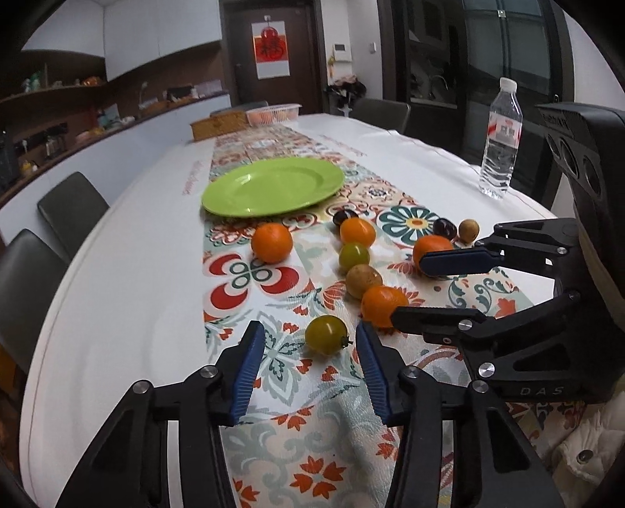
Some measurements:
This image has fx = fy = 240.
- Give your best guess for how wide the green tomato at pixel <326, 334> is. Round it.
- 3 cm
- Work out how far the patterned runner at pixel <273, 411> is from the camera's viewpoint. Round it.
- 13 cm
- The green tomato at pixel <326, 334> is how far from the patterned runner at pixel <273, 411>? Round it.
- 6 cm
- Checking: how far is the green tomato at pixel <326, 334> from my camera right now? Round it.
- 14 cm
